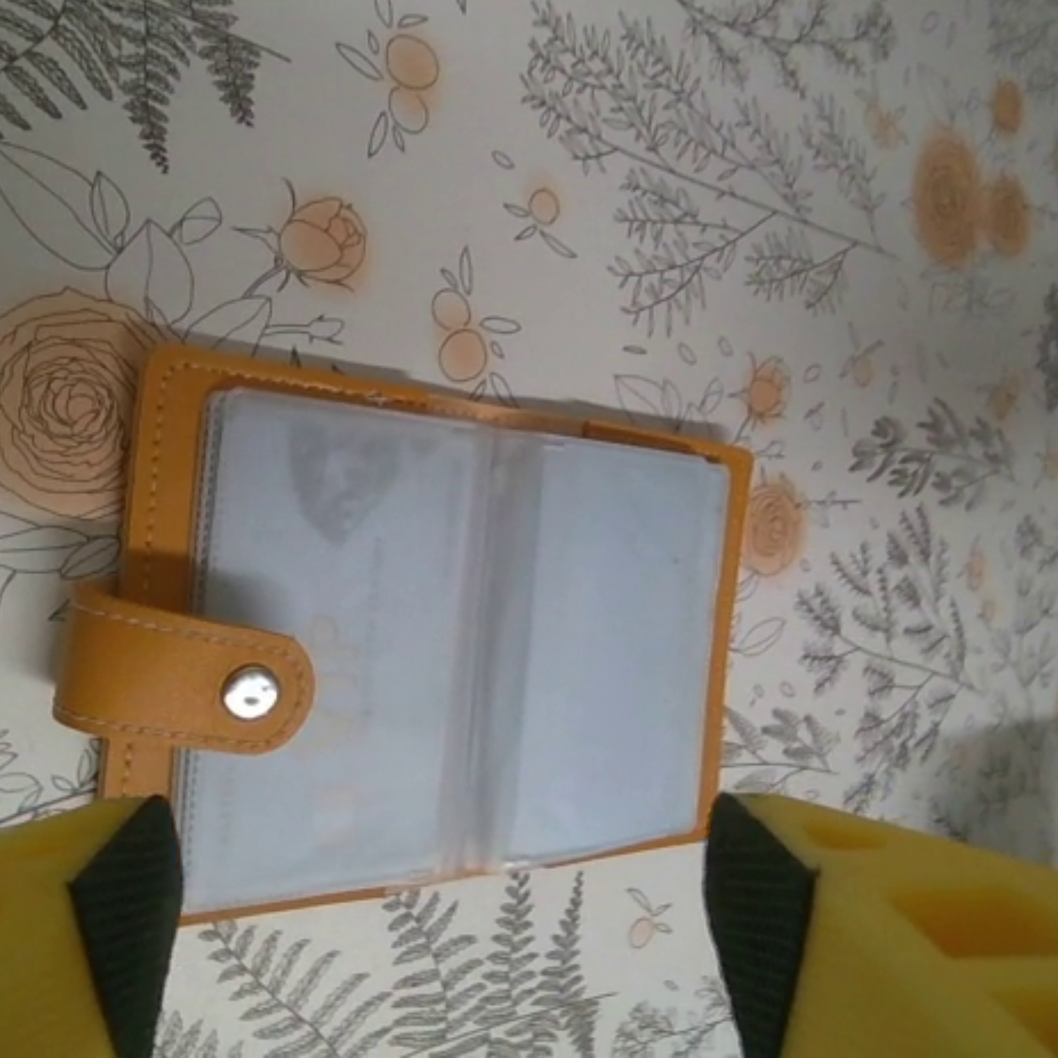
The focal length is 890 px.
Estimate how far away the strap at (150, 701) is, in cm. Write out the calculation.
Real size: about 3.7 cm
Edge pixels: (63, 675), (281, 742)
Apparent size = sqrt((281 - 63)^2 + (742 - 675)^2) = 228 px
Distance from the camera = focal length * real size / apparent size = 890 * 3.7 / 228 = 14.4 cm
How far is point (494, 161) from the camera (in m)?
0.197
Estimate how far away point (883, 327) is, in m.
0.281
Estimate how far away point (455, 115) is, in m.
0.191
